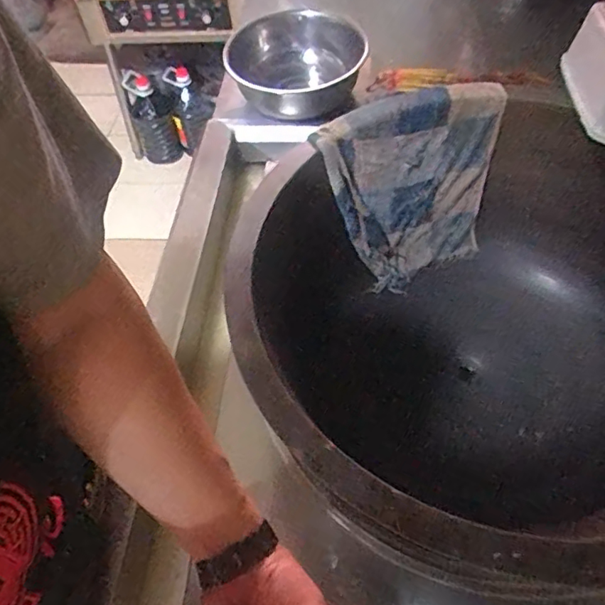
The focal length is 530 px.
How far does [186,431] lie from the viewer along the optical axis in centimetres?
40.5

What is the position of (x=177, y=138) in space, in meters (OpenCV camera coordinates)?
(-0.483, -0.632, 2.041)

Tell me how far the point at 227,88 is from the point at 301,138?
0.612 ft

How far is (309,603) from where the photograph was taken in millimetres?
403

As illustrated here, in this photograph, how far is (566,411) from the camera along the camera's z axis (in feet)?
2.612

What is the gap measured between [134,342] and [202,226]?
49.6cm

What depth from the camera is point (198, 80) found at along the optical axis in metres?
1.895

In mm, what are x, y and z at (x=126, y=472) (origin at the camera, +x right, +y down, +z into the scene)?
(-128, 124, 387)

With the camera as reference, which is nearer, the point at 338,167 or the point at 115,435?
the point at 115,435

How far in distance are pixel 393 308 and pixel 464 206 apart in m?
0.210

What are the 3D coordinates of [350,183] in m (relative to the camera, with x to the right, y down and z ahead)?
(0.073, -0.179, 0.792)

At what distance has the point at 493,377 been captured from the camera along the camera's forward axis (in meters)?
0.862

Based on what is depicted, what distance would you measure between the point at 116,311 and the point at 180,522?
17.0 cm

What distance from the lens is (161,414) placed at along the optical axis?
1.280ft

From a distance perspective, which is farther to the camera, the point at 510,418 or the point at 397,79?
the point at 397,79

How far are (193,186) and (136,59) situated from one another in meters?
1.317

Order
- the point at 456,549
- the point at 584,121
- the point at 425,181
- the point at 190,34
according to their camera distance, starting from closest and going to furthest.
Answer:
1. the point at 456,549
2. the point at 584,121
3. the point at 425,181
4. the point at 190,34

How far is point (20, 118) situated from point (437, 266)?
77.3 cm

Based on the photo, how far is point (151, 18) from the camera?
1.689 meters

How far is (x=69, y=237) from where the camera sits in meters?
0.329

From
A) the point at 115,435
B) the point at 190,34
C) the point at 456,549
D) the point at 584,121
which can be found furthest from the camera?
the point at 190,34

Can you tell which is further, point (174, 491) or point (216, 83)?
point (216, 83)

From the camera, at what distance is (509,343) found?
2.899 ft
